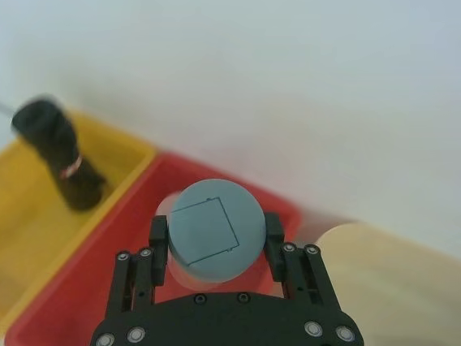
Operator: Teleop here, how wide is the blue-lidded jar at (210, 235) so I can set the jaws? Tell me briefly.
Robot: The width across the blue-lidded jar at (210, 235) works out to 50 millimeters.
